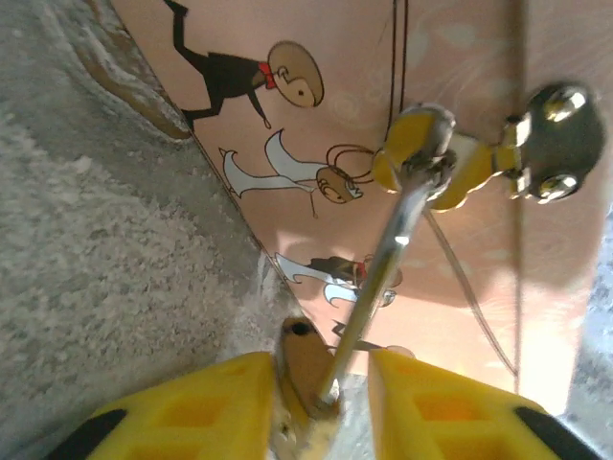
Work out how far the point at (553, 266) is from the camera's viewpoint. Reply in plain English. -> It's 82 mm away.
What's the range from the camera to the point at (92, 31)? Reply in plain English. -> Somewhere near 70 mm.
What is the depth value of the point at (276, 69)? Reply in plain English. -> It's about 71 mm away.
